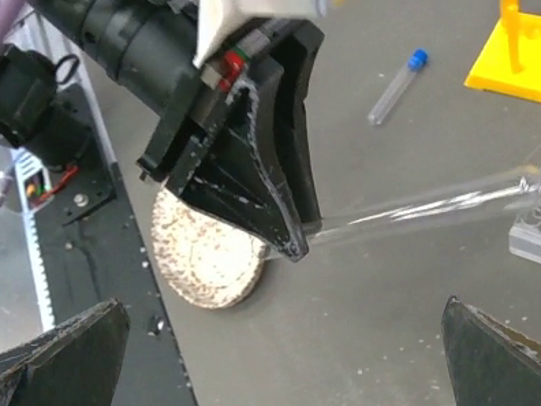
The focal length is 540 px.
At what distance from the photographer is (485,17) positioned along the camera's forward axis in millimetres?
500

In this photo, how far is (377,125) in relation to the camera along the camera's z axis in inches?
19.45

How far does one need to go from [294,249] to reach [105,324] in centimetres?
18.2

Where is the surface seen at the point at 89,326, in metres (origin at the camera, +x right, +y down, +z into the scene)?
(-0.042, 0.028, 0.123)

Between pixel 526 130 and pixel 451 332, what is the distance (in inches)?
13.77

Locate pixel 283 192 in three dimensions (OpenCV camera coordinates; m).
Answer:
(0.007, -0.005, 0.283)

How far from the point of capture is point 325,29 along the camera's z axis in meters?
0.575

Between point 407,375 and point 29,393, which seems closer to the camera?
point 29,393

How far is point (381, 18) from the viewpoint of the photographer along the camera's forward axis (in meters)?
0.550

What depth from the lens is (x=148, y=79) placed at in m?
0.259

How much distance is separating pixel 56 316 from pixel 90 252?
7.2 centimetres

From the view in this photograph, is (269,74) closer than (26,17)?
Yes

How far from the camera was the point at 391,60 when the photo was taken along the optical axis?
0.521 meters

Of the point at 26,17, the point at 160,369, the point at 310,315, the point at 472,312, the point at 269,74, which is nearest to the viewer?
the point at 472,312

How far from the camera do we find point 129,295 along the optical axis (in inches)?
20.32

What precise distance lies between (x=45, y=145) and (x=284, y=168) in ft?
1.280

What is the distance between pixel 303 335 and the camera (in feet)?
1.413

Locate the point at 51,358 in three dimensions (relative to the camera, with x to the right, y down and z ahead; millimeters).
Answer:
(-42, 30, 103)

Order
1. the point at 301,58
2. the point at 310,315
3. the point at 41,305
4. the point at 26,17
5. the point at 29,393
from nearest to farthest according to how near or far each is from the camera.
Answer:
the point at 29,393, the point at 301,58, the point at 310,315, the point at 41,305, the point at 26,17

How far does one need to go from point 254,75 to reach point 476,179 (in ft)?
0.871

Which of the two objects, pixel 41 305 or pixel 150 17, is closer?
pixel 150 17

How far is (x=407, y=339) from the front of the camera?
1.297 feet

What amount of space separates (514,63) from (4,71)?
0.456 meters
